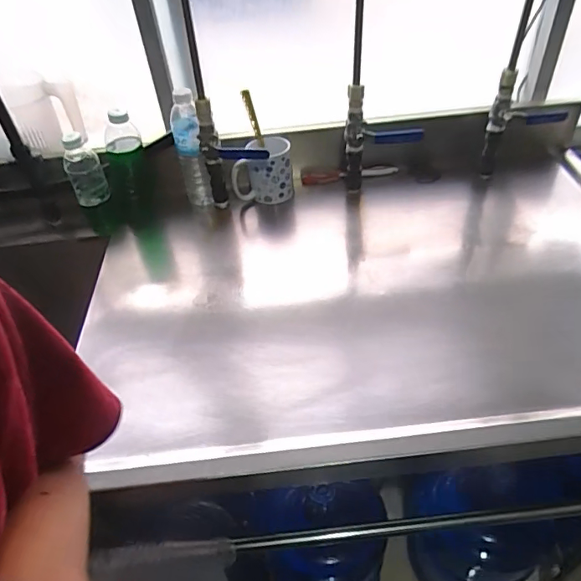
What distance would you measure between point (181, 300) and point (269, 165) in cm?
27.2

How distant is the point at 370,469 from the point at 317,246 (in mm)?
408

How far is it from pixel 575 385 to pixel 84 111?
91.0cm

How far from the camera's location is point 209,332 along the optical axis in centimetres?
70.5

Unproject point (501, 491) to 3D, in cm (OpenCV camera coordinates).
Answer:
(45.5, 43.4, 105.7)

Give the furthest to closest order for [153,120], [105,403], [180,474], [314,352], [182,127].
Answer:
[153,120] > [182,127] > [314,352] > [180,474] > [105,403]

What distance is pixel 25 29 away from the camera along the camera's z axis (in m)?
0.80

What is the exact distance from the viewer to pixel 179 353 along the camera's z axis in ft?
2.25

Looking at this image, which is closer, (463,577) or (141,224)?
(141,224)

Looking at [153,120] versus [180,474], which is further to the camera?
[153,120]

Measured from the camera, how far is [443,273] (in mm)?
762

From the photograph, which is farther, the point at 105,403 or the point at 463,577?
the point at 463,577

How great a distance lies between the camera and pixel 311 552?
924 mm

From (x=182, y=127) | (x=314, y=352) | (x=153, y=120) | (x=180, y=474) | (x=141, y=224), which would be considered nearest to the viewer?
(x=180, y=474)

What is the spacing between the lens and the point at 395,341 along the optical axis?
0.66 metres

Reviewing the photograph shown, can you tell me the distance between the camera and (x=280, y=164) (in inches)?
32.84

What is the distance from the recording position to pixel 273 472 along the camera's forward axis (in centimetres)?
54.5

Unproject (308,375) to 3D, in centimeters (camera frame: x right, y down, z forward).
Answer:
(2.3, 11.1, 64.0)

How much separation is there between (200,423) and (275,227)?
0.41 meters

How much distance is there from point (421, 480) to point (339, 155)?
74.9 centimetres

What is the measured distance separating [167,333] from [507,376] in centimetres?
46.6

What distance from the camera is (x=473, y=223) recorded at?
837 mm

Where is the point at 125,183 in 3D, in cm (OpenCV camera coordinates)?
(-28.7, -18.6, 85.5)
